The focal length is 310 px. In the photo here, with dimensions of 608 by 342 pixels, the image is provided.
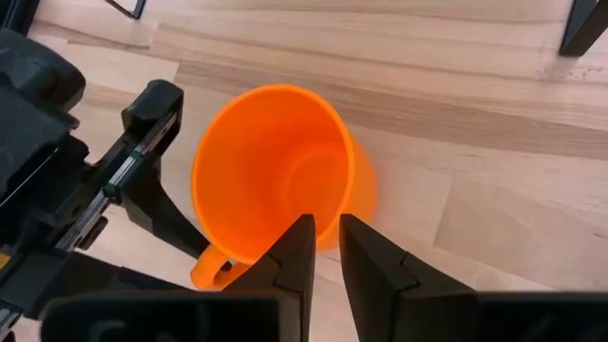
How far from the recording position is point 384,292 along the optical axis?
67 mm

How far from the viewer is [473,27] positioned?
0.21 m

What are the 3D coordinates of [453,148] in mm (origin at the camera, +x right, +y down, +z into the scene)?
(100, -16, 203)

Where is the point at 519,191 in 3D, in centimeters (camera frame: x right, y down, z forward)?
(13.1, 1.1, 18.5)

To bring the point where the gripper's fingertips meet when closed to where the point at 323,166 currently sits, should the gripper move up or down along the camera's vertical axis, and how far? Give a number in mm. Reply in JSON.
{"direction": "up", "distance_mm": 23}

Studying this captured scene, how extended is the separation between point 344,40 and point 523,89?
0.13m

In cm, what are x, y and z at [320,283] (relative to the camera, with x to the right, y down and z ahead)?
(1.3, 7.8, 22.0)

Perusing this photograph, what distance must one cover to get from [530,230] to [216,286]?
0.18 metres

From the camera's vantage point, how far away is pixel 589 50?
18.4 centimetres

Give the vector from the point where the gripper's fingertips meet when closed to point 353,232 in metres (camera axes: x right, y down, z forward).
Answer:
(0.005, -0.001, -0.019)

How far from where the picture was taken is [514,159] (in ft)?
0.62

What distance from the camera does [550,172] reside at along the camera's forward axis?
7.11 inches

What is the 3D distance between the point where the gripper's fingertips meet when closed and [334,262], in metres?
0.12

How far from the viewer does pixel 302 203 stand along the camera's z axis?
0.752 feet

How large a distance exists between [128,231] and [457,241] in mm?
286

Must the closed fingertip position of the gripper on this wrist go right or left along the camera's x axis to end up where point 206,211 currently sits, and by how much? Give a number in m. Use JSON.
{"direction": "left", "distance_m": 0.060}

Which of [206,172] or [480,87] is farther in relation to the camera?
[480,87]

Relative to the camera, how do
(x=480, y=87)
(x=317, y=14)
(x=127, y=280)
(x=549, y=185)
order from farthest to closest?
(x=317, y=14), (x=480, y=87), (x=549, y=185), (x=127, y=280)

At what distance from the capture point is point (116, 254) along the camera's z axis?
0.986ft

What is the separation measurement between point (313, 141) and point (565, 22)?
0.17m

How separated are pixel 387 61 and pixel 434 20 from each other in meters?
0.04

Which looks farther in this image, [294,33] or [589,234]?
[294,33]

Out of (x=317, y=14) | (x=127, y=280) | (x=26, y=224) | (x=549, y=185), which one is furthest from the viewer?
(x=317, y=14)

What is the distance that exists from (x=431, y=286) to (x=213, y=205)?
12.9 cm

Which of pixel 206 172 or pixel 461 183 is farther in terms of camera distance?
pixel 461 183

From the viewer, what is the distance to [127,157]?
17.1 cm

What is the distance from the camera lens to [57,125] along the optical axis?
0.12 m
